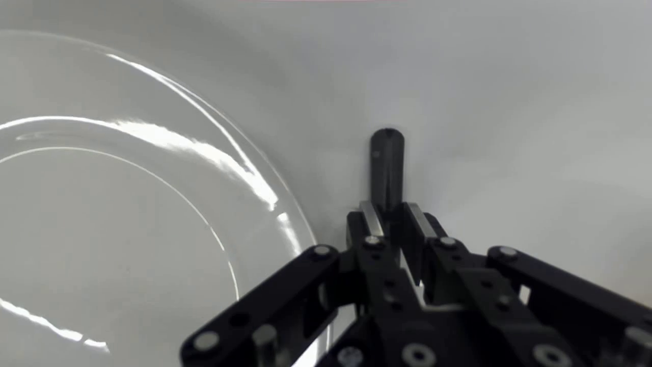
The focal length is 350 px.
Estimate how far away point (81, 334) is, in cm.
19.4
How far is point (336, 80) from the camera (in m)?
0.161
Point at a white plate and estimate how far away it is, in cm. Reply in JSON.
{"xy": [127, 244], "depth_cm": 18.1}
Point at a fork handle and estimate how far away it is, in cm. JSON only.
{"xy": [387, 165], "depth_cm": 16.1}
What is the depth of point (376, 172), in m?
0.163
